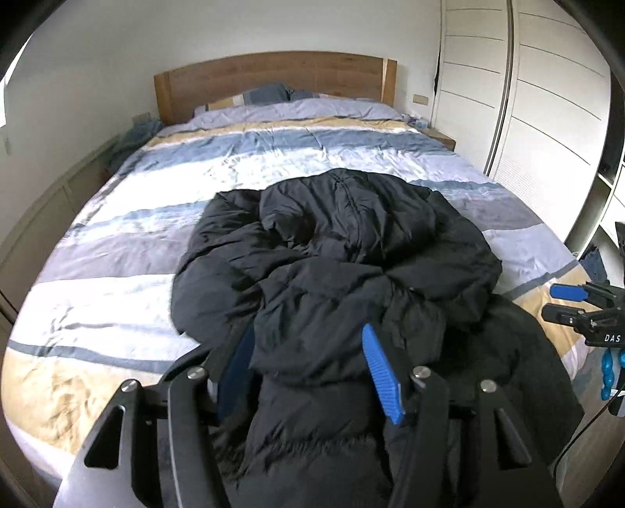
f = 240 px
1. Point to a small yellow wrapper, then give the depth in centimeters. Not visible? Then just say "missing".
missing
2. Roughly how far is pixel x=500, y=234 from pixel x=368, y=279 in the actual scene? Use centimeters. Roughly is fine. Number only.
47
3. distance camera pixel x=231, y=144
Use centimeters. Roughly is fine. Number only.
87
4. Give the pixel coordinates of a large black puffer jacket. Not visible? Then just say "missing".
x=344, y=250
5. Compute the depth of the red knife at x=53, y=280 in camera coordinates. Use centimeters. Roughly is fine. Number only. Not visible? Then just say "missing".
missing
